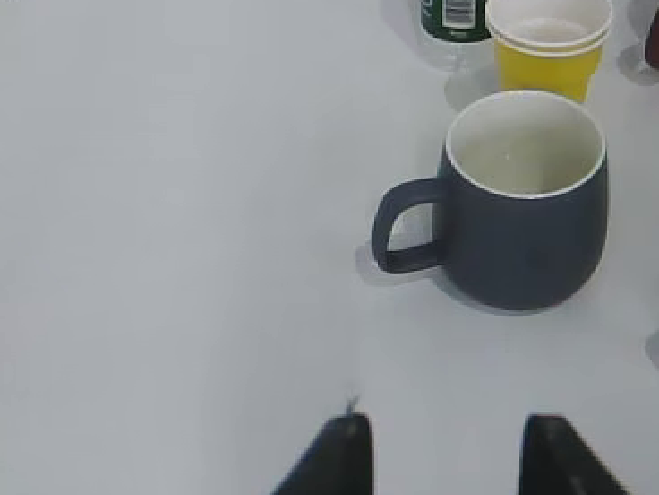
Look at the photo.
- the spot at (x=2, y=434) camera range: 42.4 centimetres
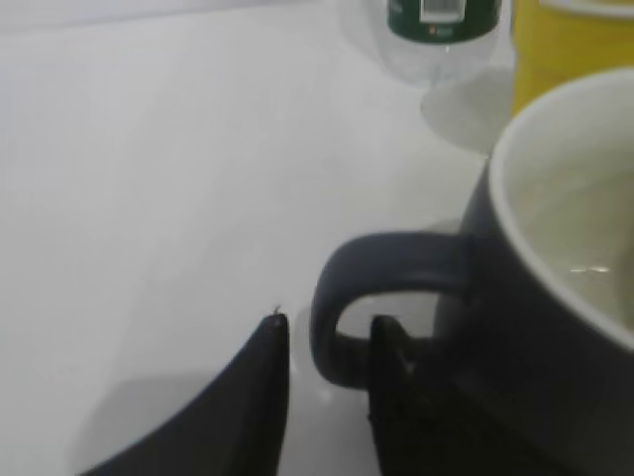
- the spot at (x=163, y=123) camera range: 26.7 centimetres
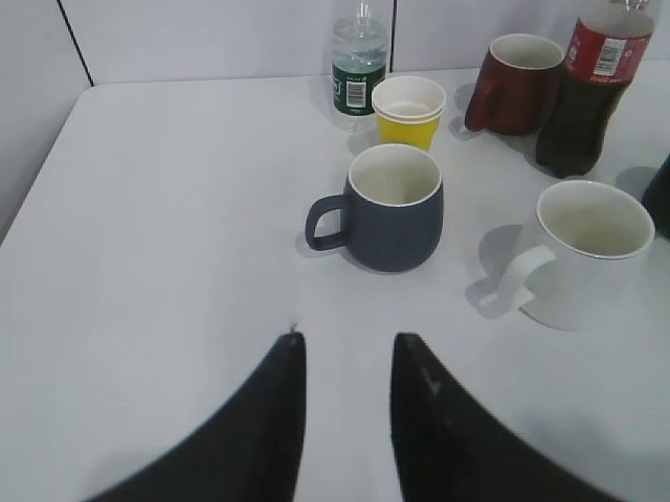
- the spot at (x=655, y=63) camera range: 68.4 centimetres
